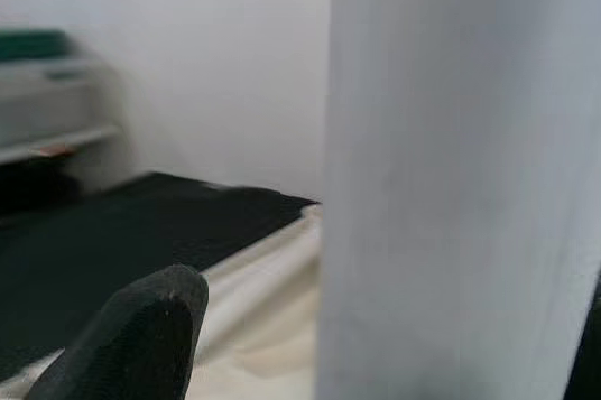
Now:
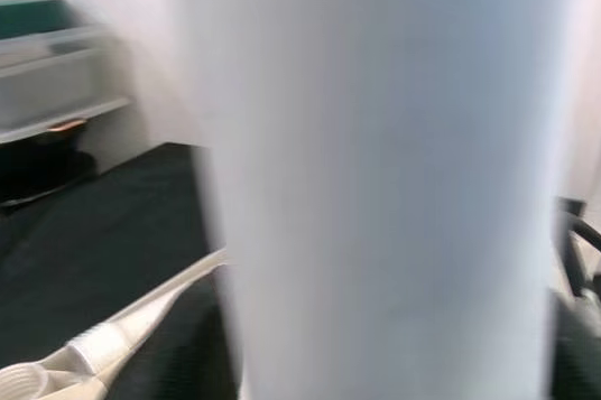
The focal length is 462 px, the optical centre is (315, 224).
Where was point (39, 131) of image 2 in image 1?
[26, 154]
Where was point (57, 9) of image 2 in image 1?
[56, 39]
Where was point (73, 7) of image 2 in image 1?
[71, 38]
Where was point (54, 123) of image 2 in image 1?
[42, 148]
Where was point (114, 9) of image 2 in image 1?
[112, 43]
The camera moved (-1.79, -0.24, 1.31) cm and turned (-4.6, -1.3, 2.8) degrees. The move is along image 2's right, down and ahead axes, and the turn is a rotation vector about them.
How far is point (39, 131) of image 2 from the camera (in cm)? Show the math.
In image 1: (26, 154)
Lens distortion: small
With the camera's turn undone = (26, 154) rotated by (4.6, 1.3, -2.8) degrees = (32, 131)
Parallax in x = 32 − 39 = -7 px, too small to triangulate
Estimated depth ≈ 74.1 cm
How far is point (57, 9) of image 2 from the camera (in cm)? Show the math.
In image 1: (56, 39)
Lens distortion: small
With the camera's turn undone = (56, 39) rotated by (4.6, 1.3, -2.8) degrees = (51, 10)
Parallax in x = 51 − 57 = -6 px, too small to triangulate
Estimated depth ≈ 81.7 cm
